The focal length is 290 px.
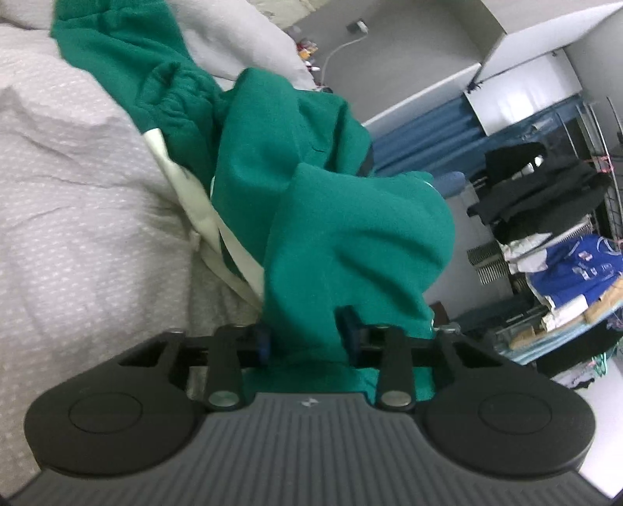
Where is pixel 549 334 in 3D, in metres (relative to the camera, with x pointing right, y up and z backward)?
(1.364, -0.521, -1.198)

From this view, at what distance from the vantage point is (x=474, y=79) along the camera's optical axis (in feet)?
4.222

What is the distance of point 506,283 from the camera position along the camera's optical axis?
200.1 centimetres

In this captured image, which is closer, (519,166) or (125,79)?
(125,79)

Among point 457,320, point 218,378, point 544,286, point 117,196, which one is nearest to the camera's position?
point 218,378

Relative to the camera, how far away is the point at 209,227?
0.212 meters

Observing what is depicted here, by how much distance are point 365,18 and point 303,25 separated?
1.129ft

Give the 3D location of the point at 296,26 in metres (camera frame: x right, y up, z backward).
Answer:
(-0.067, 0.887, -0.937)

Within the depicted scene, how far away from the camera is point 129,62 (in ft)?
0.654

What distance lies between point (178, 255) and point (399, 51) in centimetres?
141.3

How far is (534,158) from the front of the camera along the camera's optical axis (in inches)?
54.08

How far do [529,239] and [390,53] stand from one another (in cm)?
128.8

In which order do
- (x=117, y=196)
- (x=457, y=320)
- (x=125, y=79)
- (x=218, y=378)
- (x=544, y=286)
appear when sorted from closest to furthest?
1. (x=218, y=378)
2. (x=117, y=196)
3. (x=125, y=79)
4. (x=544, y=286)
5. (x=457, y=320)

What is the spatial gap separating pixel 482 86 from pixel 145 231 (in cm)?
224.1

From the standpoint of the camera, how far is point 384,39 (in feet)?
3.685

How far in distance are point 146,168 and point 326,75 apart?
1341 mm

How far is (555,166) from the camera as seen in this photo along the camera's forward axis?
103.4 cm

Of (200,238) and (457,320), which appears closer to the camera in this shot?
(200,238)

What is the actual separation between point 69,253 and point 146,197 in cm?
7.7

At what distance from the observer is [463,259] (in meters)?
2.123

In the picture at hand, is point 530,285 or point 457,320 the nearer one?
point 530,285

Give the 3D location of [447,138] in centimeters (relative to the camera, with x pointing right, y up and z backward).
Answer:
(98.5, 77.1, -186.6)

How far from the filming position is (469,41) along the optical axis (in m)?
0.980
